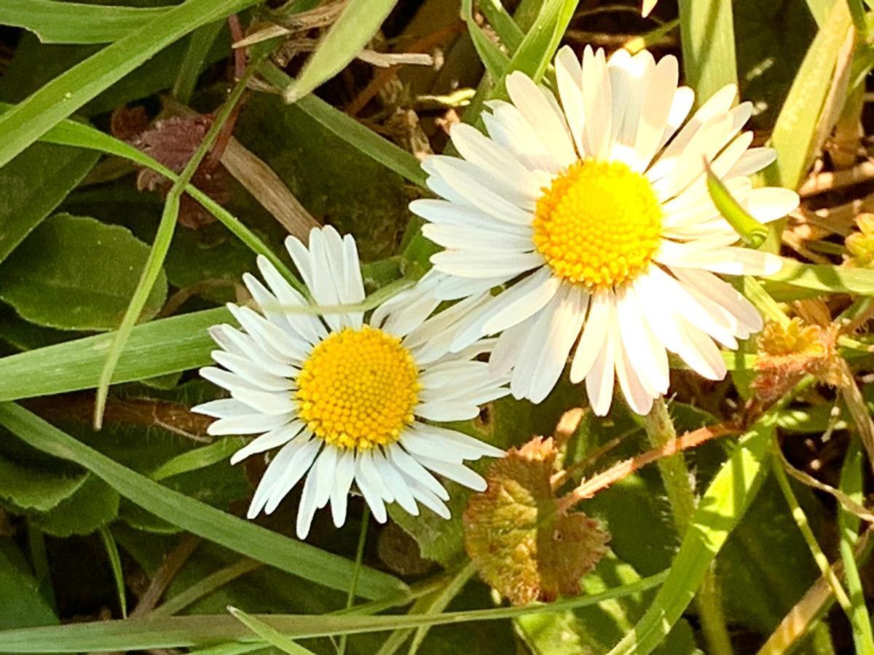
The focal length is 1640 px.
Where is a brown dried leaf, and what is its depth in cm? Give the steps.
Position in the image: (529, 529)
Edge pixels: (508, 453), (553, 599)
Size in the image = √((553 − 508)² + (599 − 453)²) = 153 px
True size ≈ 1.0 cm
Distance = focal length × true size / size in the image = 1640 × 1.0 / 153 = 10.7 cm
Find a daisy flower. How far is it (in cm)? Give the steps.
Position in the image: (601, 228)
Edge pixels: (593, 409), (622, 49)
Size in the image = √((622 − 593)² + (409 − 49)²) = 361 px
True size ≈ 2.2 cm
Distance = focal length × true size / size in the image = 1640 × 2.2 / 361 = 10.0 cm
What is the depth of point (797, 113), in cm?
11.0
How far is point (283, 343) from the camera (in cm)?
10.6
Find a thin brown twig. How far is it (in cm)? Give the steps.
Position in the image: (643, 461)
Edge pixels: (559, 501), (735, 424)
Size in the image = √((735 − 559)² + (501 − 424)²) = 192 px
True size ≈ 1.3 cm
Distance = focal length × true size / size in the image = 1640 × 1.3 / 192 = 11.1 cm
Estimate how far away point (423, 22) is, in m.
0.128
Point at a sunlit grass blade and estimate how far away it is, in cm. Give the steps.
Position in the image: (162, 245)
Edge pixels: (95, 426), (254, 62)
Size in the image = √((254 − 95)² + (426 − 62)²) = 397 px
True size ≈ 2.5 cm
Distance = focal length × true size / size in the image = 1640 × 2.5 / 397 = 10.3 cm
